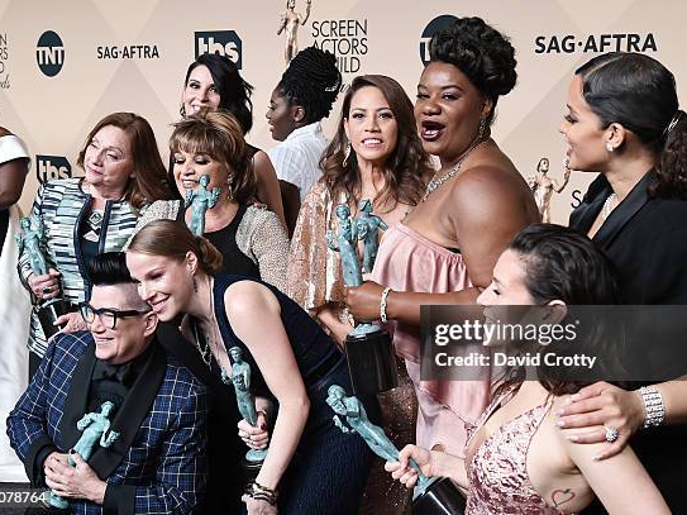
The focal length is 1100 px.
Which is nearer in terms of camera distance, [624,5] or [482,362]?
[482,362]

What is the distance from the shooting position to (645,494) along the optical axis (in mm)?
1429

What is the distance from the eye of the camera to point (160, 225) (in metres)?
2.42

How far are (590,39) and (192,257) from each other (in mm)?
2162

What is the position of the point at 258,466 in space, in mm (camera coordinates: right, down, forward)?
(-182, 448, 2363)

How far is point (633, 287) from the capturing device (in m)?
1.63

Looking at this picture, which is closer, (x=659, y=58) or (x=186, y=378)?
(x=186, y=378)

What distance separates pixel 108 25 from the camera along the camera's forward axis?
5.63 m

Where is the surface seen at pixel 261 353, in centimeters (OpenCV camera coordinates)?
(-17, 20, 227)

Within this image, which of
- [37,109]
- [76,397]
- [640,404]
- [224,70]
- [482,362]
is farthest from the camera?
[37,109]

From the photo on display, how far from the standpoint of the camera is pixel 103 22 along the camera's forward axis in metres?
5.65

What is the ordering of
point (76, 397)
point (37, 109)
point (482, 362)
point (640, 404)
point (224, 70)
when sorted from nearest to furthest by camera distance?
point (640, 404), point (482, 362), point (76, 397), point (224, 70), point (37, 109)

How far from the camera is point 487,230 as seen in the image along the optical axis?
207 centimetres

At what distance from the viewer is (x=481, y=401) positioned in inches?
88.4

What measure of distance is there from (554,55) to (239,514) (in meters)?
2.33

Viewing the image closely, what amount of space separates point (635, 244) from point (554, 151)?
252cm

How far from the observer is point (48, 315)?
10.1ft

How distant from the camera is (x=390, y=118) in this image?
9.41 feet

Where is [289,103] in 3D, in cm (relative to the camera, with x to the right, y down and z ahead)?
(-18, -51, 364)

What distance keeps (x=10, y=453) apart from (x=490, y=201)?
8.43 feet

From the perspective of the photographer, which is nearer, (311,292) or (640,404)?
(640,404)

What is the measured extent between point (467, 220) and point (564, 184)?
6.82 ft

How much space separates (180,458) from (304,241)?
74 centimetres
